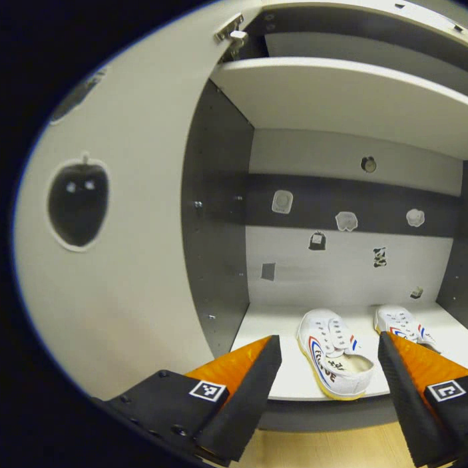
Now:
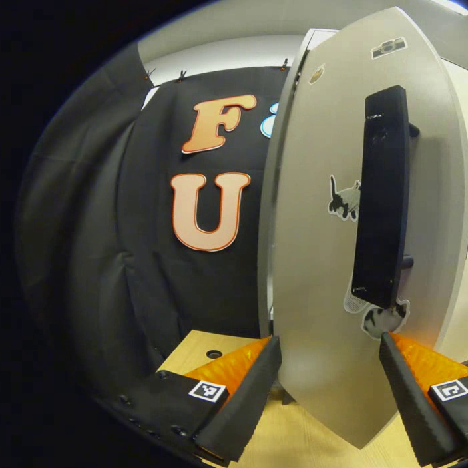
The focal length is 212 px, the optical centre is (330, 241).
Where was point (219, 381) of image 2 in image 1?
on the gripper
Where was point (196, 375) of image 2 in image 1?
on the gripper
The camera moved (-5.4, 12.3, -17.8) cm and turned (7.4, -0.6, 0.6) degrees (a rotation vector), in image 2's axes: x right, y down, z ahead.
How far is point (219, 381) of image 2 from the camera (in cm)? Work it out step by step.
Match in image 1: it moves with the camera, so can't triangulate
Depth ~ 7.2 cm
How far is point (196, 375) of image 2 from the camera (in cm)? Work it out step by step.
Match in image 1: it moves with the camera, so can't triangulate
Depth ~ 7.2 cm
